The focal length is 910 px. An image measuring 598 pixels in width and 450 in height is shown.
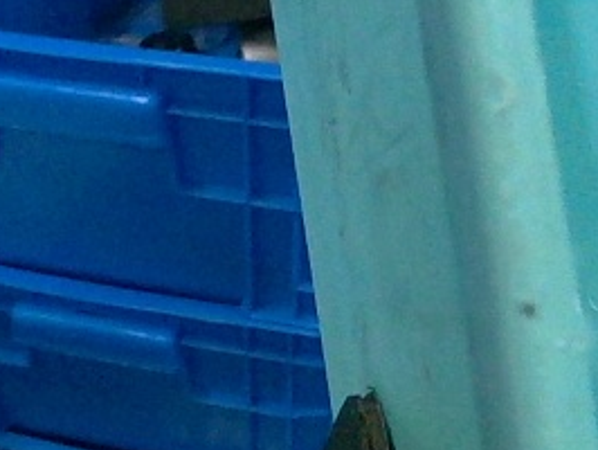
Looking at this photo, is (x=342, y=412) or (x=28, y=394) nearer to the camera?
(x=342, y=412)

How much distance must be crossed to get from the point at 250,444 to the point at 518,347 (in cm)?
53.0

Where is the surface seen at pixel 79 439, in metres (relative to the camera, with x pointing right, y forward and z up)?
(-0.150, 0.622, -0.147)

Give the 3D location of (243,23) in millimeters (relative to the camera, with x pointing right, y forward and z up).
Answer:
(-38, 637, 141)

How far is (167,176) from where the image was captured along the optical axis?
1.534 ft

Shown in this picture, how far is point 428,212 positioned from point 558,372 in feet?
0.060

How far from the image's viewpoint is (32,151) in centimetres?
48.4

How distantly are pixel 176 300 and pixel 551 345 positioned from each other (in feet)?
1.539

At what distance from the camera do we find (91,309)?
1.764 ft

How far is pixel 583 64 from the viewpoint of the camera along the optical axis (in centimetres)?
13.7

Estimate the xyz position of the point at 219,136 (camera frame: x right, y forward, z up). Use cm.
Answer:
(-3.9, 44.3, 4.3)

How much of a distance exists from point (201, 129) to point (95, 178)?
7.5 centimetres

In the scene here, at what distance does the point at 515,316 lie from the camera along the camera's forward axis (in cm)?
6.0

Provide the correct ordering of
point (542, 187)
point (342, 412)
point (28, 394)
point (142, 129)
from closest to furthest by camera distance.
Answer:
point (542, 187)
point (342, 412)
point (142, 129)
point (28, 394)

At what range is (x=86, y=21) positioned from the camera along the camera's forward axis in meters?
0.776

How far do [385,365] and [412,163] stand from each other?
0.027m

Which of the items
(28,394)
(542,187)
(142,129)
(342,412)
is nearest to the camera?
(542,187)

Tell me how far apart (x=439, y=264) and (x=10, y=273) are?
1.644 feet

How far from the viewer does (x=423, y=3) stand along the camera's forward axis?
0.206 feet

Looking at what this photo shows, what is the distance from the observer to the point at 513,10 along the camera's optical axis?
5.8cm

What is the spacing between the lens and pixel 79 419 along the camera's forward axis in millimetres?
602

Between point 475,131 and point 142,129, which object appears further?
point 142,129
